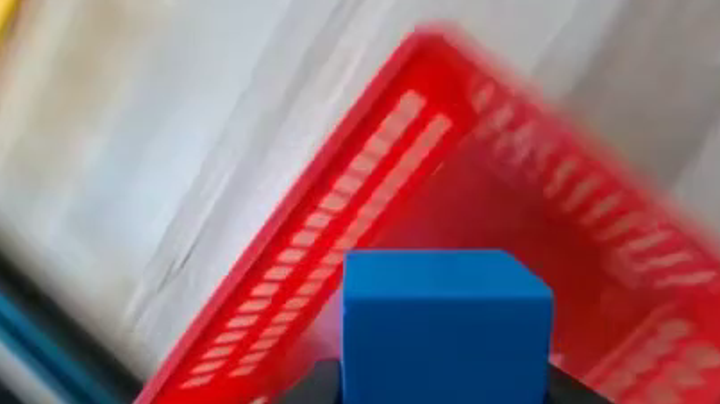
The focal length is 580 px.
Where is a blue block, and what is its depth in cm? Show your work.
Pixel: (445, 308)
Edges: (343, 361), (545, 361)
Apparent size = 545 - 343 = 202 px
Actual size: about 2.9 cm
Depth = focal length * actual size / apparent size = 580 * 2.9 / 202 = 8.3 cm
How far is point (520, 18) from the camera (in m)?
0.18
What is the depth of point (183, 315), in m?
0.23
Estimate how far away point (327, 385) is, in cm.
9.2
